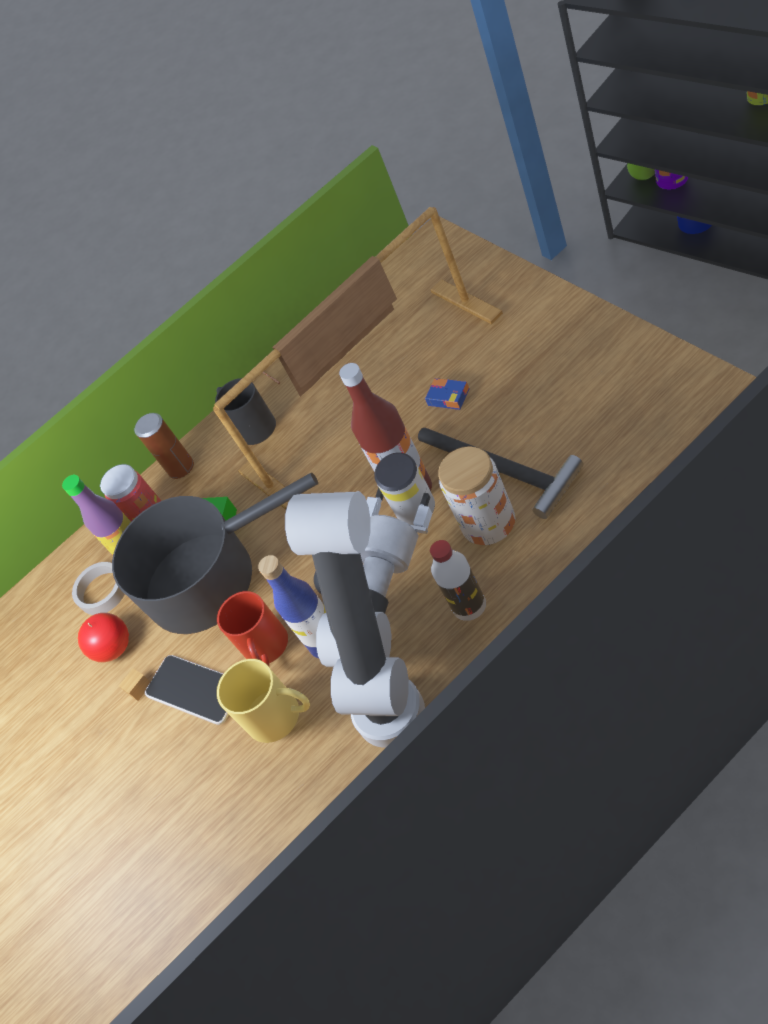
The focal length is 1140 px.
Estimate, in the real 3D scene, the distance from the can seen at [402, 485] to the mug seen at [251, 691]. Roughly is fine.
~0.4m
Estimate, in the real 3D scene, the distance from the phone seen at [188, 689] to the bottle seen at [294, 602]. Roughly is fine.
~0.3m
Estimate, in the real 3D scene, the distance from the point at [283, 722] to the point at [89, 524]. Roughly is fine.
~0.5m
Estimate, in the real 3D scene, the distance from the point at [134, 684] to the point at [183, 152]. Roughly is fine.
~2.8m
Estimate, in the real 3D scene, the distance from the point at [95, 607] to the point at [663, 941]. Roughly is fine.
~1.2m
